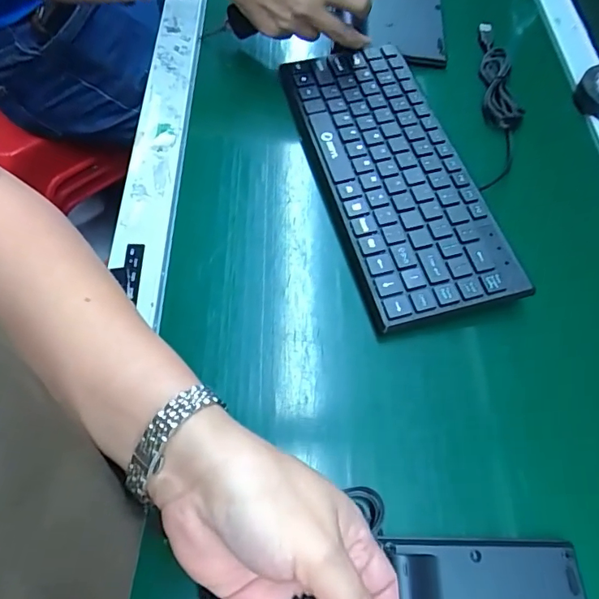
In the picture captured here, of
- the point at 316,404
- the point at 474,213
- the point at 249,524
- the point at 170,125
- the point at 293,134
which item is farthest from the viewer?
the point at 293,134

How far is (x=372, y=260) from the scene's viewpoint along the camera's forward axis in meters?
0.377

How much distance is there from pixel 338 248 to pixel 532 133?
0.818ft

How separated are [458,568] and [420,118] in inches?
14.26

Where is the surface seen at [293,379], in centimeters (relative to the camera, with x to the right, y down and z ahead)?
(-0.4, 5.6, 34.6)

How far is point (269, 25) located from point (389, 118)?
14.6cm

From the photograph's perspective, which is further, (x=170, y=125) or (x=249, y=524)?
(x=170, y=125)

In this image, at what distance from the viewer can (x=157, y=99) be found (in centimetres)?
46.3

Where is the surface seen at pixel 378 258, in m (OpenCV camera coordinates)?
(0.061, -0.032, 0.379)

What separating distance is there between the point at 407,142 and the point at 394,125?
0.024m

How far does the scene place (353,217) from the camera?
39.8cm

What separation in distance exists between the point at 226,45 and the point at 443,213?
0.317 m

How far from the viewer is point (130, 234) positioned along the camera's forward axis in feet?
1.260

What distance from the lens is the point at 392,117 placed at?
0.451 metres

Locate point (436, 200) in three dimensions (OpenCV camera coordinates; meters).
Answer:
(0.113, -0.081, 0.406)

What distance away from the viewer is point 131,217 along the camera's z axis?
392 millimetres

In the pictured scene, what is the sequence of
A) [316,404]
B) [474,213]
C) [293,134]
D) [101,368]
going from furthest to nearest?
[293,134] > [474,213] > [316,404] > [101,368]

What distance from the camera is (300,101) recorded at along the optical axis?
46.6 centimetres

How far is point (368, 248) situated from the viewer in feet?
1.270

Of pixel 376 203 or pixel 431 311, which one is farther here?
pixel 376 203

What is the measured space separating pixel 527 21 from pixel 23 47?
758 mm

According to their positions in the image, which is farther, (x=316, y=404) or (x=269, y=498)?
(x=316, y=404)

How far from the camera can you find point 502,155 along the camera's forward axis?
459 mm
